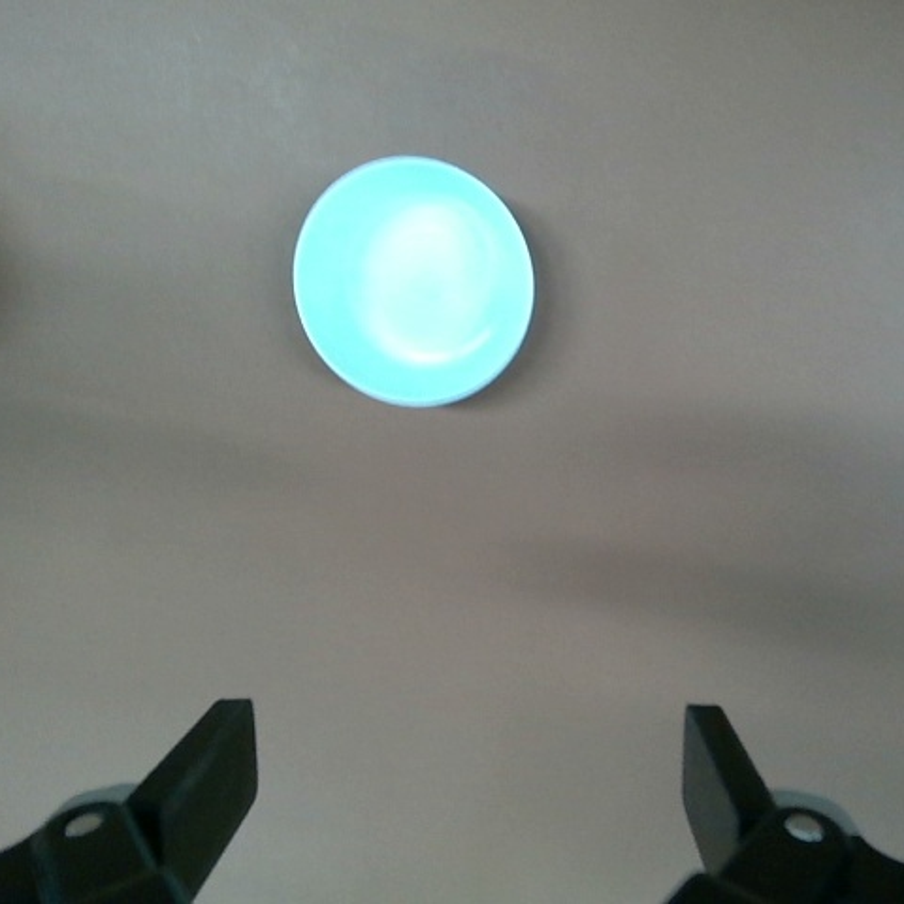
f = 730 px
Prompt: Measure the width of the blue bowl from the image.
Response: About 0.122 m.

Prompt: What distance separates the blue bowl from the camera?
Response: About 0.398 m.

